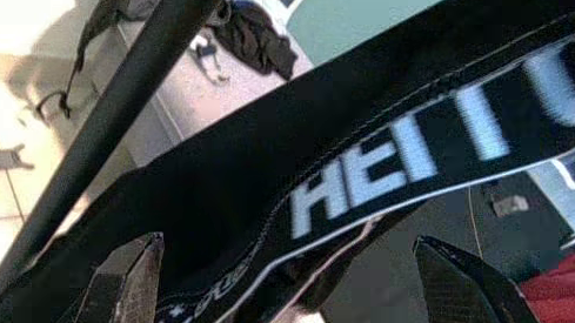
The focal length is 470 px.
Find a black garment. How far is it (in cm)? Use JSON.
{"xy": [247, 34], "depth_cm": 89.9}
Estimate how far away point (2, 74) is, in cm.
96.3
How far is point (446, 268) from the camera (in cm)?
9.6
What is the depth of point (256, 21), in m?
0.917
